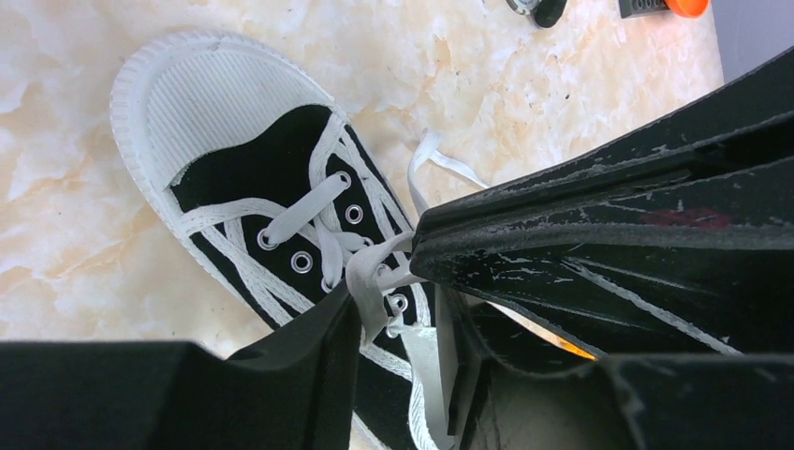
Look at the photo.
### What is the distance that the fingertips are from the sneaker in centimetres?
Approximately 6.7 centimetres

